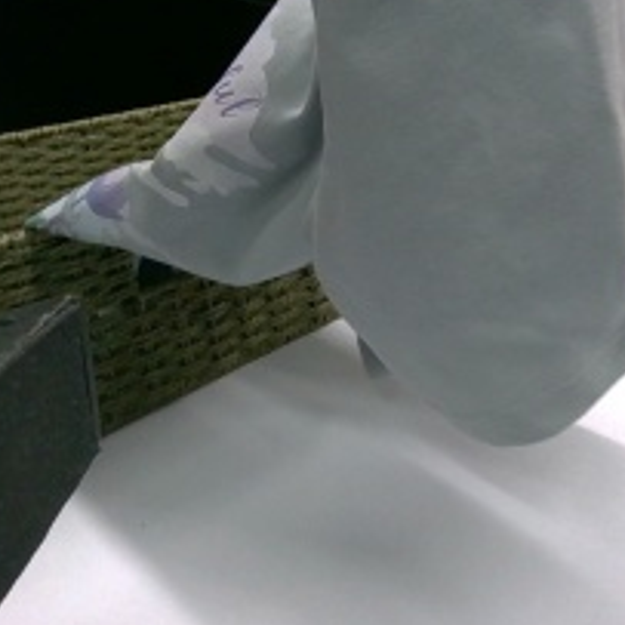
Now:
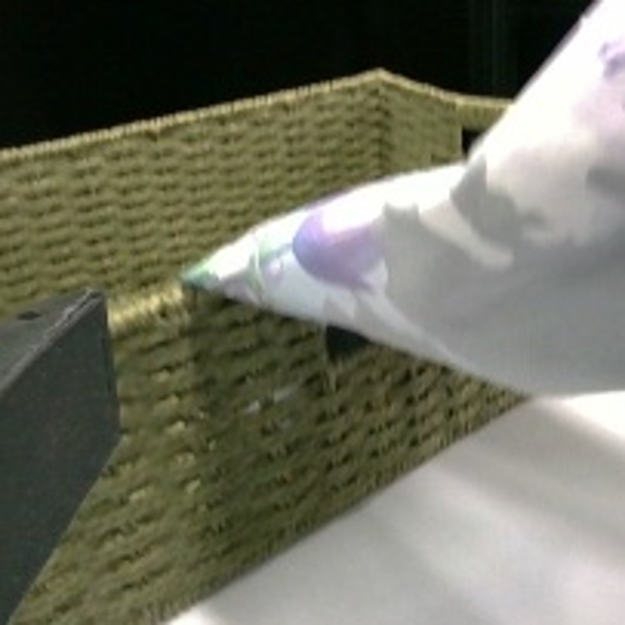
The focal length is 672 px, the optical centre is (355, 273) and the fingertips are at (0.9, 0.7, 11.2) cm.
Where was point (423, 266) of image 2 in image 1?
[144, 204]
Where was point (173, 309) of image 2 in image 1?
[18, 244]
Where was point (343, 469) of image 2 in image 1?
[157, 372]
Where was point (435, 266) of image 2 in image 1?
[149, 204]
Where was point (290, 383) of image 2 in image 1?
[110, 303]
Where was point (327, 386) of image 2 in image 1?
[139, 307]
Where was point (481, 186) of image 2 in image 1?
[162, 156]
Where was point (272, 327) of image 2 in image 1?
[94, 261]
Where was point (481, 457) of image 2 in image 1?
[269, 370]
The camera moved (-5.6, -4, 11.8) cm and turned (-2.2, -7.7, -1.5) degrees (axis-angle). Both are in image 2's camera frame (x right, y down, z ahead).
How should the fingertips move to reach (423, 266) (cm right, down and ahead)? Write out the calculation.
Match in image 1: (144, 204)
Lens distortion: small
Corrected for the turn = (144, 204) rotated by (2.2, 7.7, 1.5) degrees = (241, 176)
Parallax in x = 241 - 423 = -182 px
Pixels from centre = 241 - 355 = -114 px
Depth = (focal length * move right - pixels from centre * move ahead) / parallax = (672 * (-5.6) - (-114) * 11.8) / (-182) = (-3763.2 - (-1345.2)) / (-182) = -2418 / (-182) = 13.3 cm
Right of the camera = (x - centre x) * depth / focal length = (423 - 355) * 13.3 / 672 = 1.3 cm
Down from the camera = (y - centre y) * depth / focal length = (266 - 273) * 13.3 / 672 = -0.1 cm
From the fingertips = (right, down, depth) - fingertips = (1.3, -0.1, 13.3) - (0.9, 0.7, 11.2) = (0.4, -0.8, 2.1) cm
Between the fingers? no
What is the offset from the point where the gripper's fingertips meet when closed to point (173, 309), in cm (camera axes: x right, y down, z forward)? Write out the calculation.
Match in image 1: (18, 244)
Lens distortion: small
Corrected for the turn = (18, 244) rotated by (2.2, 7.7, 1.5) degrees = (125, 213)
Parallax in y = 213 - 309 = -96 px
Pixels from centre = 213 - 273 = -60 px
Depth = (focal length * move down - pixels from centre * move ahead) / parallax = (672 * (-4) - (-60) * 11.8) / (-96) = (-2688 - (-708)) / (-96) = -1980 / (-96) = 20.6 cm
Right of the camera = (x - centre x) * depth / focal length = (173 - 355) * 20.6 / 672 = -5.6 cm
Down from the camera = (y - centre y) * depth / focal length = (309 - 273) * 20.6 / 672 = 1.1 cm
From the fingertips = (right, down, depth) - fingertips = (-5.6, 1.1, 20.6) - (0.9, 0.7, 11.2) = (-6.5, 0.4, 9.4) cm
Between the fingers? no
